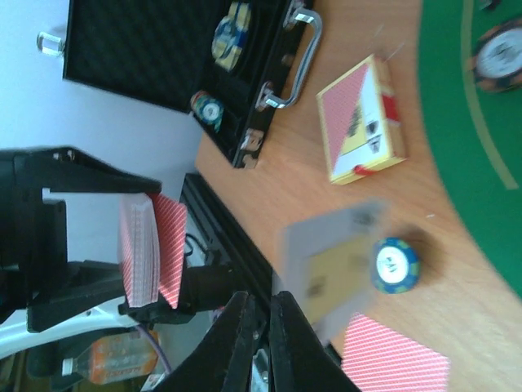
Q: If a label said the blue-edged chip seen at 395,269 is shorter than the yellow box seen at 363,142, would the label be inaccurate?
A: no
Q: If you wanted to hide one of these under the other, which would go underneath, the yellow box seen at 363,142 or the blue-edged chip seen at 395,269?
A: the blue-edged chip
